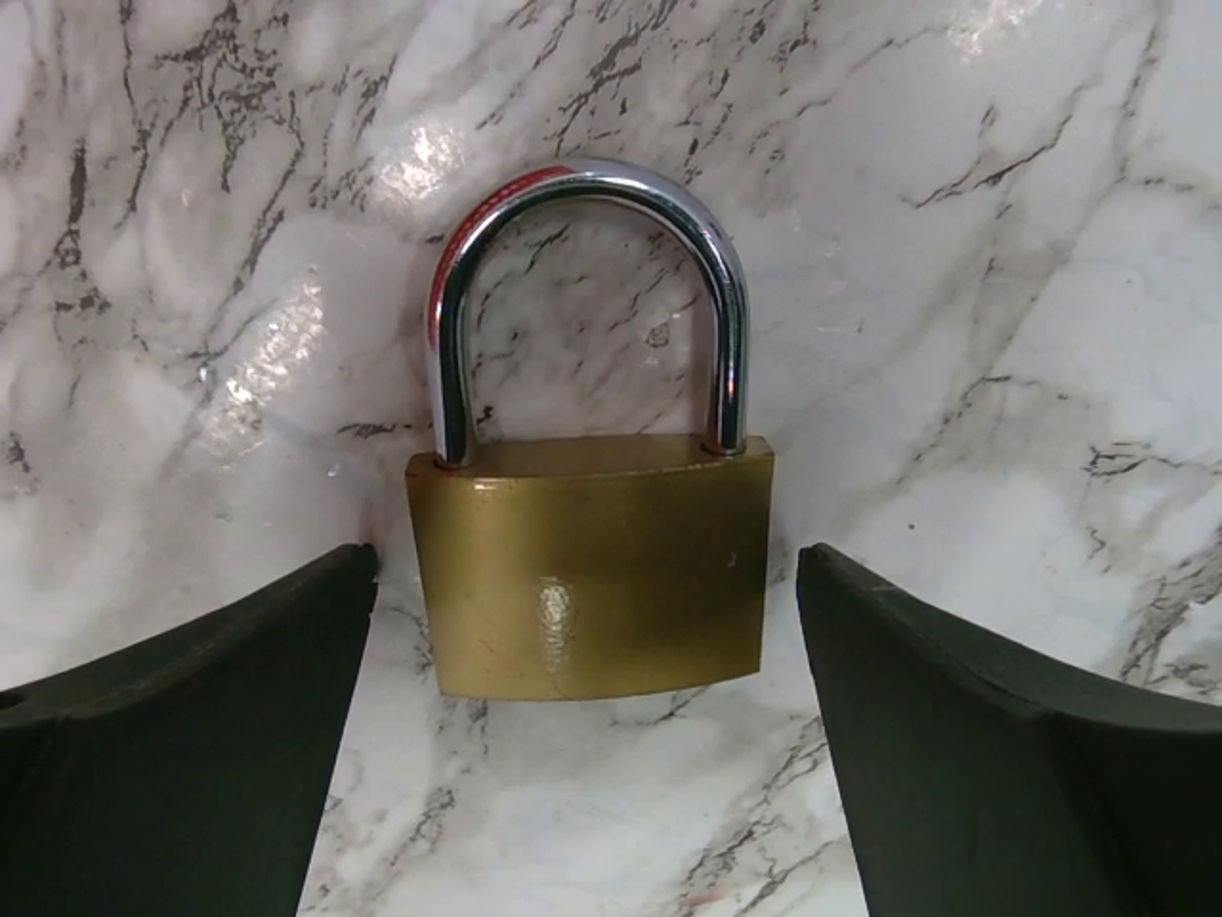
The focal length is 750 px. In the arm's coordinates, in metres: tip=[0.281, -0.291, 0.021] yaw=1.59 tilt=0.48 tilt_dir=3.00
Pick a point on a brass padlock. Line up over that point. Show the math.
Brass padlock: pixel (596, 564)
Going straight down, the gripper lands at: (584, 561)
Gap right in the picture ≈ 0.002 m
Gap up in the picture ≈ 0.006 m
Picture right, in the arm's axes = (cos(yaw), sin(yaw)) = (cos(1.59), sin(1.59)) = (-0.019, 1.000)
Picture up, in the arm's axes = (-sin(yaw), cos(yaw)) = (-1.000, -0.019)
Move = gap right × picture right + gap up × picture up = 0.002 × (-0.019, 1.000) + 0.006 × (-1.000, -0.019) = (-0.006, 0.002) m
New position = tip + move = (0.281, -0.291) + (-0.006, 0.002) = (0.275, -0.289) m
Distance to move = √((-0.006)² + 0.002²) = 0.006 m
Lined up before moving (within 0.02 m)? 0.006 < 0.02, so yes
